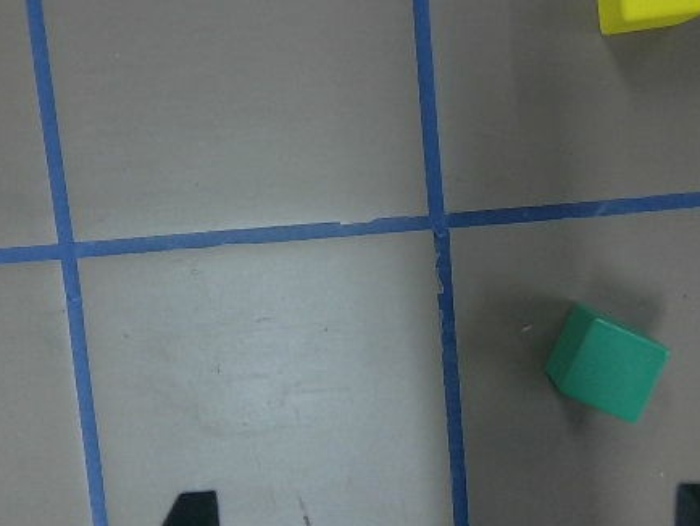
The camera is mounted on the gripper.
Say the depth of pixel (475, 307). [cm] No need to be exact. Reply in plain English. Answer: The camera sees pixel (475, 307) at a depth of 48 cm.
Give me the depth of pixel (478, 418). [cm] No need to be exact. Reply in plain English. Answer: The image puts pixel (478, 418) at a depth of 49 cm.
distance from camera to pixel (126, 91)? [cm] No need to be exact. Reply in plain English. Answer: As far as I can tell, pixel (126, 91) is 47 cm from the camera.
